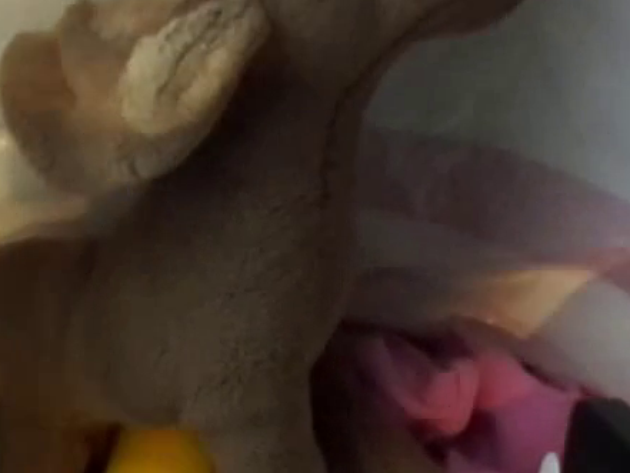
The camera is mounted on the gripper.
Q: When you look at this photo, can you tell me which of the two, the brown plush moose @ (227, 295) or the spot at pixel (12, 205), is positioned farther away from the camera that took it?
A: The spot at pixel (12, 205).
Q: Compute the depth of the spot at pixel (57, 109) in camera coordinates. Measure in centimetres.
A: Around 20.2 centimetres.
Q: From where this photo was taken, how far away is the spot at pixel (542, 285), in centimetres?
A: The spot at pixel (542, 285) sits about 27.5 centimetres away.
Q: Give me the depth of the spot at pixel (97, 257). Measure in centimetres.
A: It's 23.2 centimetres away.
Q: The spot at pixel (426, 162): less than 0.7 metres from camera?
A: yes
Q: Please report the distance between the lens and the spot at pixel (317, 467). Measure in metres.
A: It's about 0.240 metres away.
